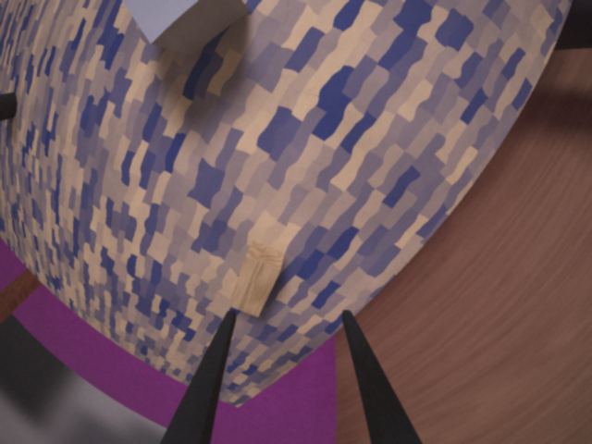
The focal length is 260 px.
Question: Judging from the image, how far is the point at <543, 301> from the block located at <256, 278> (centimetres)? Leave out the unit.
Answer: 34.2

Question: How far is the point at <347, 34> located from the point at <256, 248> (centimetres)? Leave out the unit.
Answer: 16.6

Question: In three-dimensional space, how far apart are the point at <67, 52> and the point at <55, 191> (centimetres)? Leave out the unit.
Answer: 15.3

Question: Which of the point at <347, 34> or the point at <55, 191> is the shorter distance from the camera?
Answer: point at <347, 34>

